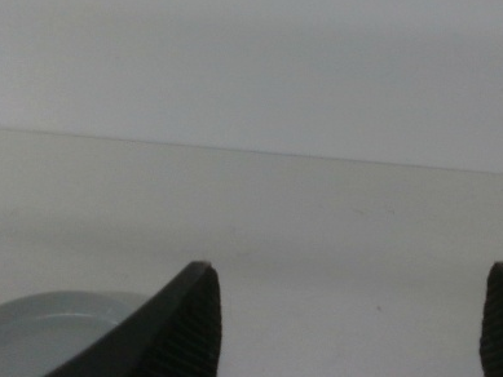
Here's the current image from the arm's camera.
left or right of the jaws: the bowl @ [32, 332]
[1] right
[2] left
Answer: [2] left
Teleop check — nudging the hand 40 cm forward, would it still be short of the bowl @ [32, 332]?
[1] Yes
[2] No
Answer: [2] No
